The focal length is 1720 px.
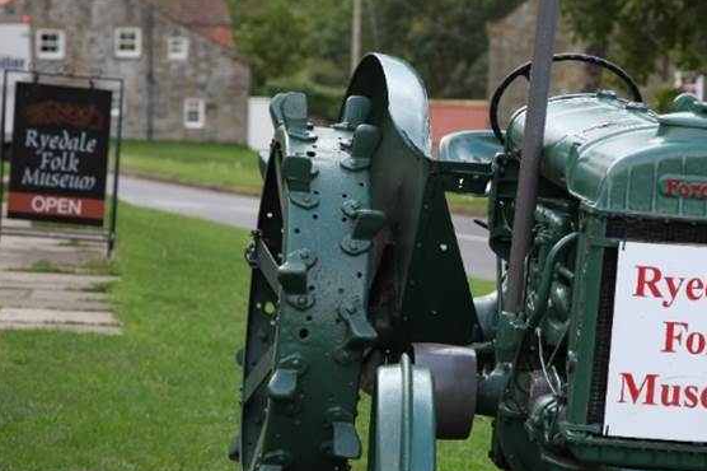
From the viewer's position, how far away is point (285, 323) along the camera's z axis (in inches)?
209

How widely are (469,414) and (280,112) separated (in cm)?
150

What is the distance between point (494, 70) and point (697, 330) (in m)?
51.4

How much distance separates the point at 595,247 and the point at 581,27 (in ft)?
77.9

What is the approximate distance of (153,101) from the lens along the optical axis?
64052mm

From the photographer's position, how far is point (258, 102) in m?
65.0

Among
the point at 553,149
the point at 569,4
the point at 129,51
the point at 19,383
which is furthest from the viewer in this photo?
the point at 129,51

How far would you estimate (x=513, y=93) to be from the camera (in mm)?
48535

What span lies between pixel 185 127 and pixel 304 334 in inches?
2349

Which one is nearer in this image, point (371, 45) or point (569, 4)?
point (569, 4)

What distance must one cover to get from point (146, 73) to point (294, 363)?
59.4 meters

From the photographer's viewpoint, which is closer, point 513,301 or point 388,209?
point 513,301

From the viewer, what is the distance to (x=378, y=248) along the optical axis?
6162mm

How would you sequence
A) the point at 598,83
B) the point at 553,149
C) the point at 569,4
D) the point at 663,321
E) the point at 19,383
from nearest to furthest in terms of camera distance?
the point at 663,321, the point at 553,149, the point at 19,383, the point at 569,4, the point at 598,83

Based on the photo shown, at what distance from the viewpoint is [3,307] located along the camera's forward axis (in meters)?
11.7

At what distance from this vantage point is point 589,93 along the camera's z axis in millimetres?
6192

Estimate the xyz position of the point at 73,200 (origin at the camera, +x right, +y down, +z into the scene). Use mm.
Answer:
(-2485, -306, 15531)

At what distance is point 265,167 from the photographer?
22.7 ft

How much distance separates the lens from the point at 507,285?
4979 mm

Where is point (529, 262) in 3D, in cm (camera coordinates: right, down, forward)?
(54, 8, 527)

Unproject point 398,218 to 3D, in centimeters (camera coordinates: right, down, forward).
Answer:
(15, -6, 590)

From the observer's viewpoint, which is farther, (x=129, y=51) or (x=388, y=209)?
(x=129, y=51)

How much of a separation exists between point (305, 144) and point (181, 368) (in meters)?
3.72
